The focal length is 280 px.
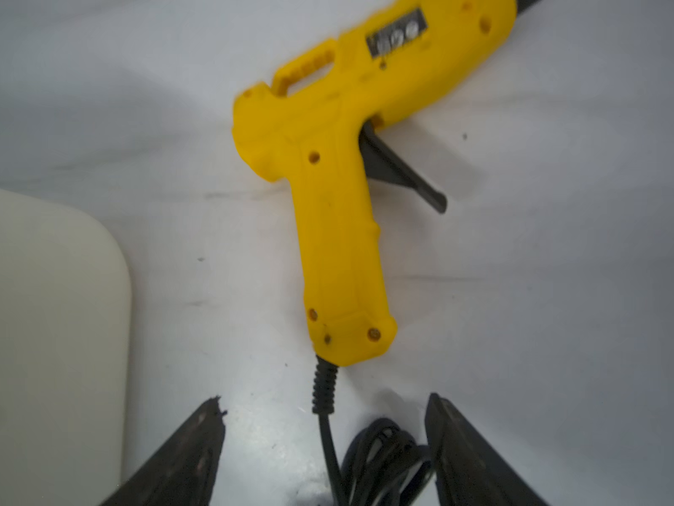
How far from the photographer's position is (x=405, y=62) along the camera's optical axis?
99 millimetres

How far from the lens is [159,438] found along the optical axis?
14.4 centimetres

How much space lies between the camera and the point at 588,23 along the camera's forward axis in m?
0.111

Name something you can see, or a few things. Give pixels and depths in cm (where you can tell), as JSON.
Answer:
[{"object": "box", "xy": [20, 307]}, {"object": "yellow glue gun", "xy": [327, 175], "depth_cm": 10.6}, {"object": "table", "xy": [567, 307], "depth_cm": 10.7}]

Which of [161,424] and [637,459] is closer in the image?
[637,459]

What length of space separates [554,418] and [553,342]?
26 mm

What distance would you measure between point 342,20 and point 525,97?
0.286 feet

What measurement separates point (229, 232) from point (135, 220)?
0.202 feet

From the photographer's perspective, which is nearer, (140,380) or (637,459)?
(637,459)

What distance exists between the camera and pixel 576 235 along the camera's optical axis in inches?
4.24

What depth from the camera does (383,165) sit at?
0.109 metres

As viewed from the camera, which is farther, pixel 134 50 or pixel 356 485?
pixel 134 50

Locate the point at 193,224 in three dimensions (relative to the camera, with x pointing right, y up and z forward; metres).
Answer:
(-0.076, 0.014, 0.146)

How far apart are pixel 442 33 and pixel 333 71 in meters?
0.038

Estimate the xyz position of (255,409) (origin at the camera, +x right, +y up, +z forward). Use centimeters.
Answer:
(-3.9, -7.0, 13.3)

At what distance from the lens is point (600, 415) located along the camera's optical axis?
0.340 ft

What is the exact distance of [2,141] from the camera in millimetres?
187

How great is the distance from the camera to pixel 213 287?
0.464 ft
